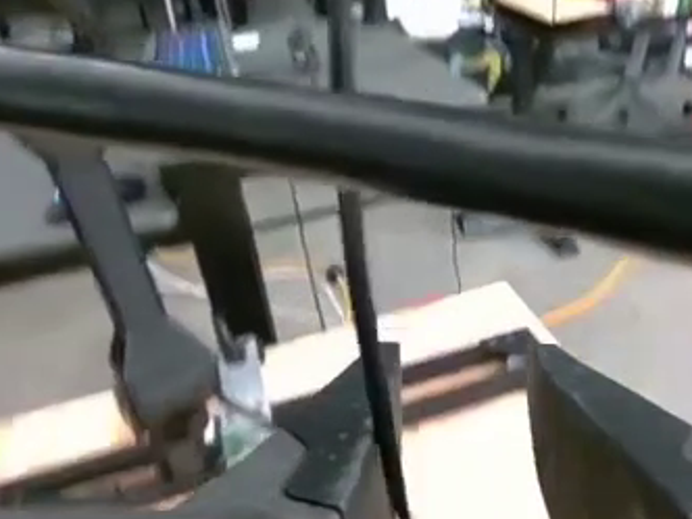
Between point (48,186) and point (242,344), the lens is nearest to point (242,344).
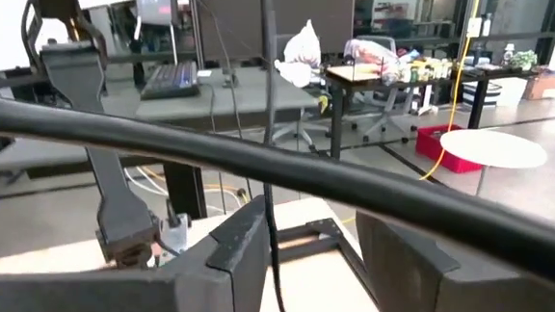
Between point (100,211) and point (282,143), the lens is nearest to point (100,211).
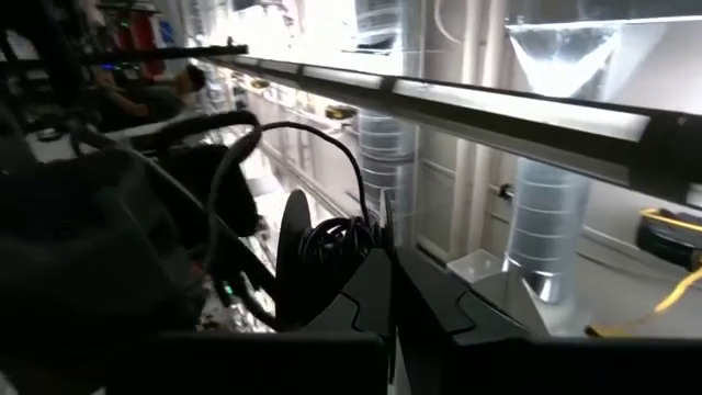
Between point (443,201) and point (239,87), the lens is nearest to point (443,201).
